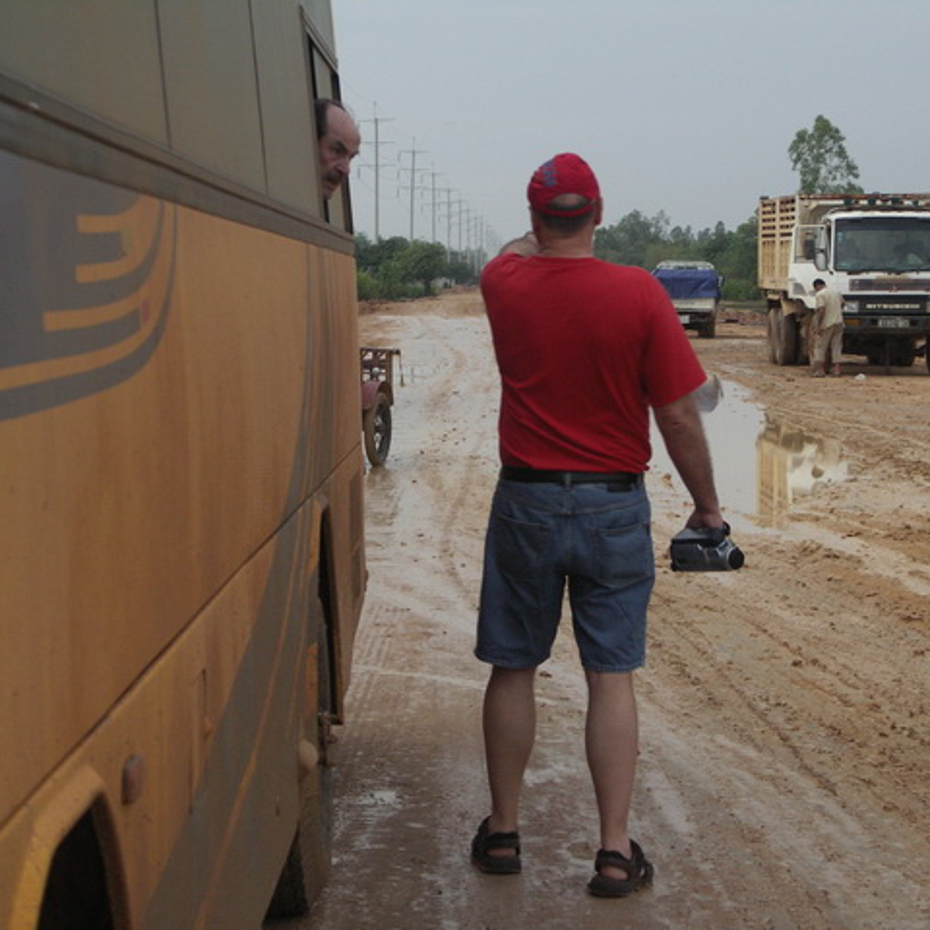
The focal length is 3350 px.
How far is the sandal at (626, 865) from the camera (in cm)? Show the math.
Endpoints: (589, 879), (653, 879)
True size ≈ 15.6 cm
Size in the image = 653 - 589 = 64 px
Distance = focal length × true size / size in the image = 3350 × 15.6 / 64 = 816.6 cm
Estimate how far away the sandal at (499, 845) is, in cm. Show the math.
Endpoints: (488, 817), (488, 874)
True size ≈ 14.6 cm
Size in the image = 874 - 817 = 57 px
Distance = focal length × true size / size in the image = 3350 × 14.6 / 57 = 858.1 cm
